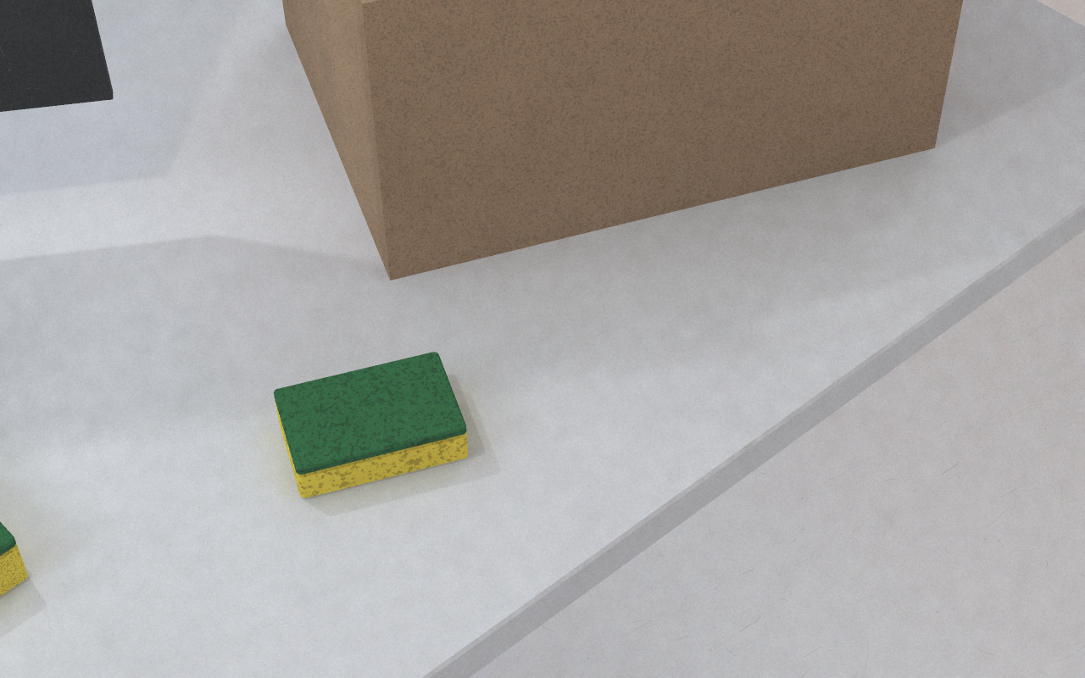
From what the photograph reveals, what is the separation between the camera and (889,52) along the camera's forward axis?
3.870 ft

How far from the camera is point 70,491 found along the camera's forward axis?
1052 millimetres

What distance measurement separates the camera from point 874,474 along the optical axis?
78.30 inches

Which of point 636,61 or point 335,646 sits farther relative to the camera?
point 636,61

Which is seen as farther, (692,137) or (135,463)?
(692,137)

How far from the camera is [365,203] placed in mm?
1194

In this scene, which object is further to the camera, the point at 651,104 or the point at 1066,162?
the point at 1066,162

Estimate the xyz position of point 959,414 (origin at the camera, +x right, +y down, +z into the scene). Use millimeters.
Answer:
(480, 87, 2048)

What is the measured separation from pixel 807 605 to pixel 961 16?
72.8 cm

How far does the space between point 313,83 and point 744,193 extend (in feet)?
1.074

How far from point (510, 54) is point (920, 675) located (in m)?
0.979

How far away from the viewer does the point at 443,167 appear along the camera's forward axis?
3.675ft

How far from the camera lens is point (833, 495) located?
196.9 cm

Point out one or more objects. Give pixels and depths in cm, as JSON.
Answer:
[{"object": "sponge", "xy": [370, 424], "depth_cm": 104.8}]

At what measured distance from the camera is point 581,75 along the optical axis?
110.5cm

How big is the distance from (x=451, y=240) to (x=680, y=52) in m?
0.192

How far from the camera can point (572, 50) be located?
3.573 feet

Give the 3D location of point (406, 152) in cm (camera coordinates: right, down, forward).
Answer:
(-8.4, -11.6, 110.1)
